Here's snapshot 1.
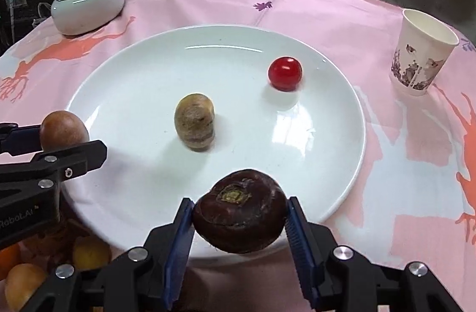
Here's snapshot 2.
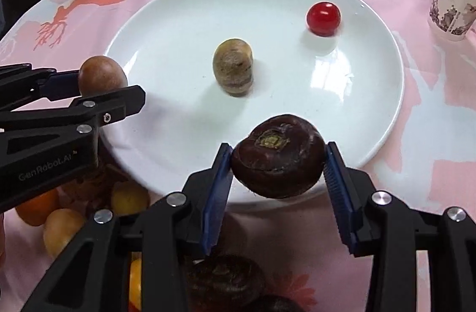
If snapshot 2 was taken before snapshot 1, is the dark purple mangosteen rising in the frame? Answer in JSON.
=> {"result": "no"}
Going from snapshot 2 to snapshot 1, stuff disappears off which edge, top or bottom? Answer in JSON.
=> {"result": "bottom"}
